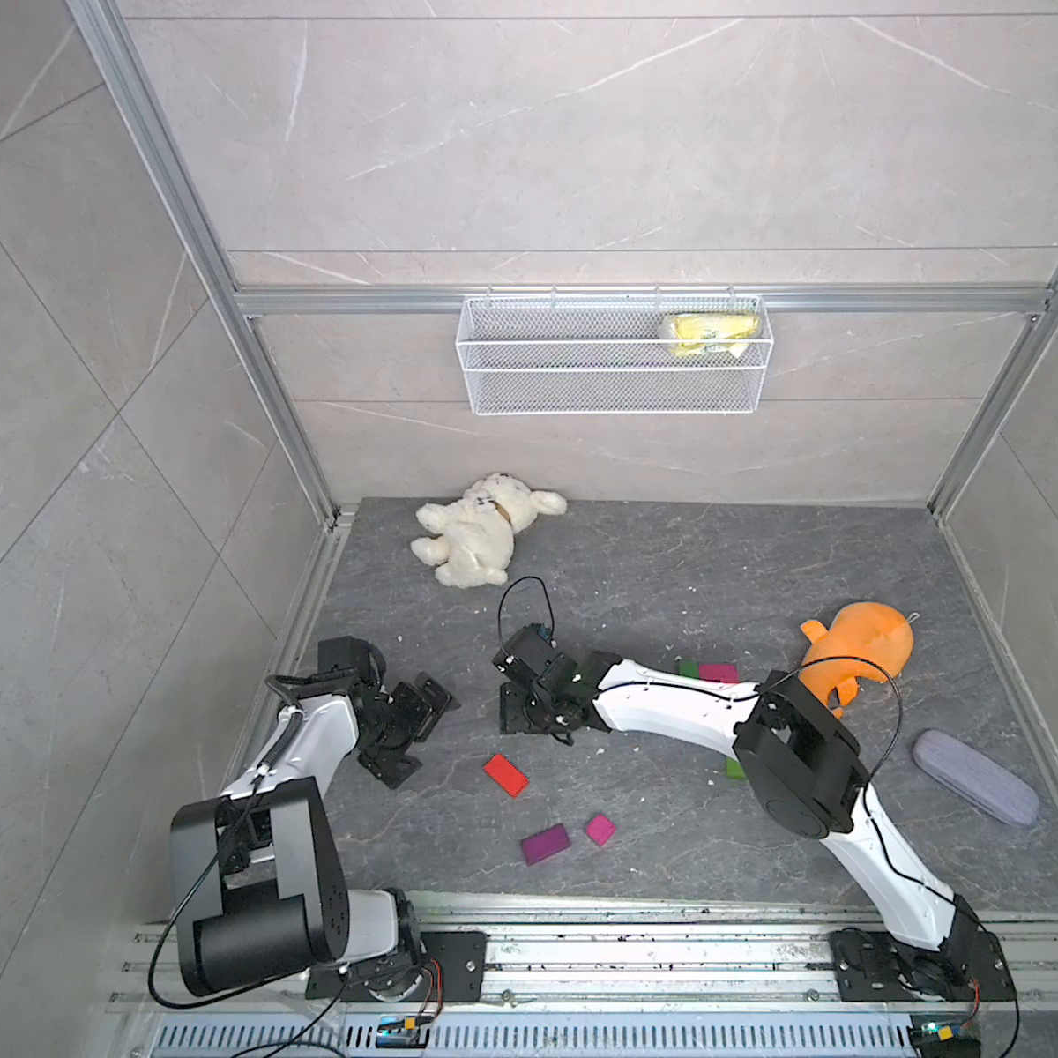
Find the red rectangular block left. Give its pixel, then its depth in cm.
(513, 780), 89.6 cm
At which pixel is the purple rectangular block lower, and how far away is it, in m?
(544, 843), 0.843 m
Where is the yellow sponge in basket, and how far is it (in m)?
(700, 333), 0.864 m
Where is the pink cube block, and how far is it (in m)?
(600, 829), 0.851 m
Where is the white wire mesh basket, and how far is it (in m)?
(583, 344), 0.877 m
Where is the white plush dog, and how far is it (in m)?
(469, 541), 1.046 m
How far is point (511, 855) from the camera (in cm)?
83.6
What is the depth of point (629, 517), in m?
1.225
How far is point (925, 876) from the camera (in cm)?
62.8
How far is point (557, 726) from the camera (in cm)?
72.0
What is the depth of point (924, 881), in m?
0.624
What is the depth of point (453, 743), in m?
0.932
